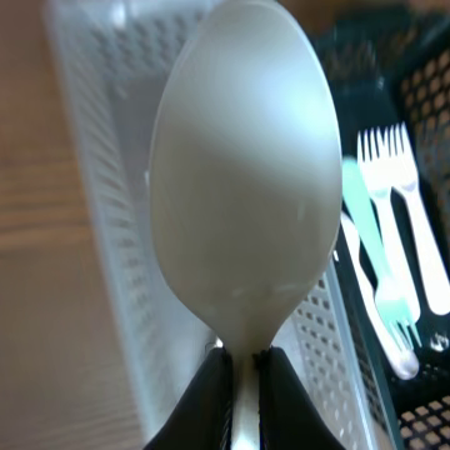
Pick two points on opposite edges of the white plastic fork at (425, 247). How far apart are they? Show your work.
Actual size ≈ 15.7 cm
Opposite edges: (392, 131), (444, 314)
Apparent size = √((444 − 392)² + (314 − 131)²) = 190 px
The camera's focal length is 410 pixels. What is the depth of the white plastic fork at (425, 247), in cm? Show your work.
Distance from the camera = focal length × actual size ÷ apparent size = 410 × 15.7 ÷ 190 = 33.9 cm
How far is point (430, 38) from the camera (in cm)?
27.3
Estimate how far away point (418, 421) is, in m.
0.30
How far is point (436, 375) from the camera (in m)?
0.33
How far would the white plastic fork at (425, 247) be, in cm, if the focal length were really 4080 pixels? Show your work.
Distance from the camera = focal length × actual size ÷ apparent size = 4080 × 15.7 ÷ 190 = 337.1 cm
